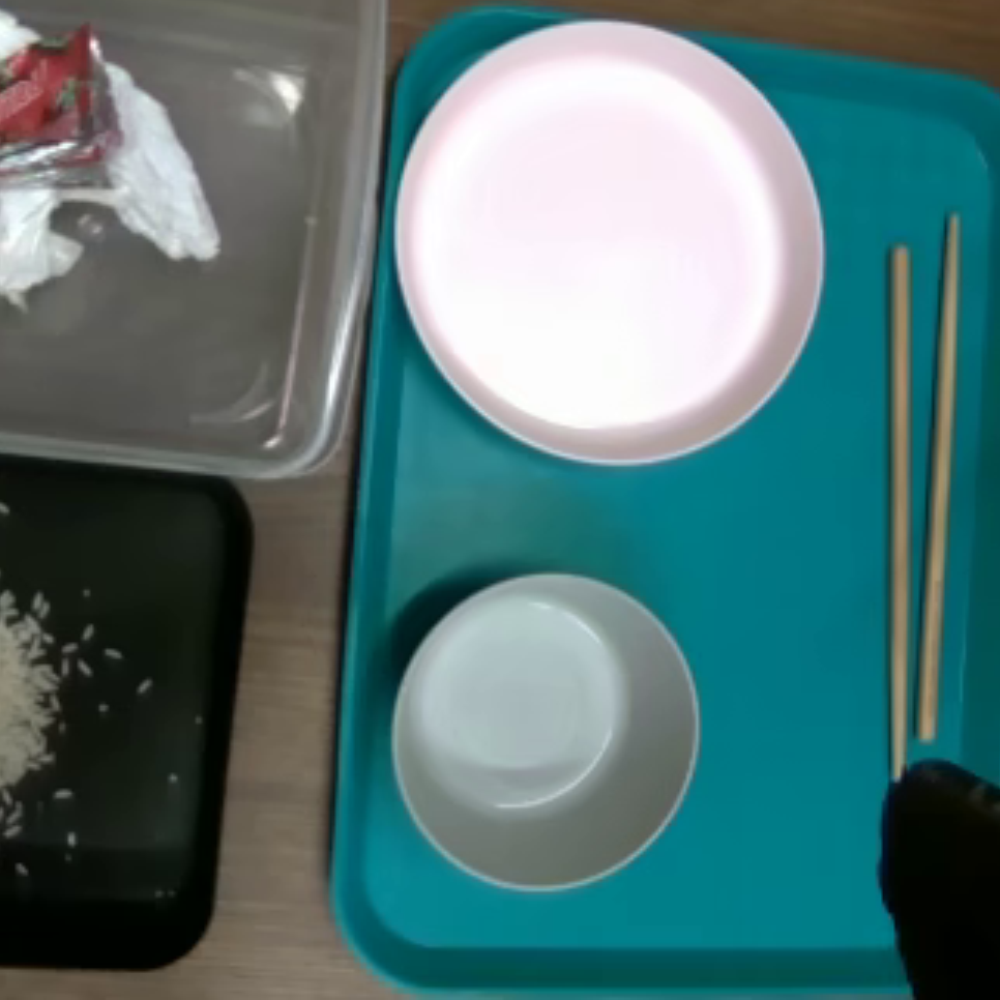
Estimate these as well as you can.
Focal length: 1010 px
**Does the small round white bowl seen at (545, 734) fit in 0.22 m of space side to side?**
Yes.

